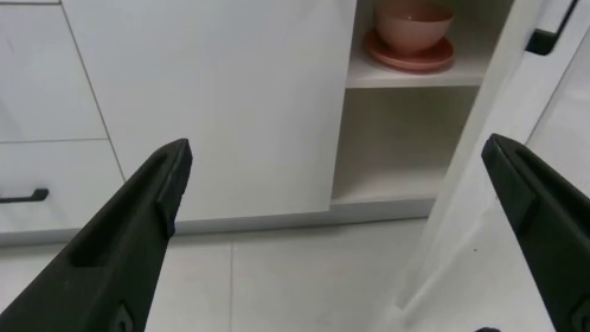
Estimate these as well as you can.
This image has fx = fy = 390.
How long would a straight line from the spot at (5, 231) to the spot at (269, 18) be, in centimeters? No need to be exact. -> ~65 centimeters
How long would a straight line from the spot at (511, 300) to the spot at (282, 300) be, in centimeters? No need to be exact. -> ~48 centimeters
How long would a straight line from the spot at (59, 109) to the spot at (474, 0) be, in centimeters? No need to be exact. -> ~86 centimeters
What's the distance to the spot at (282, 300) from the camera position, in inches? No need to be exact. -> ~30 inches
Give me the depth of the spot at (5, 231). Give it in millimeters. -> ~765 millimeters
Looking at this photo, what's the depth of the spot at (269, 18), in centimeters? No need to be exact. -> ~54 centimeters
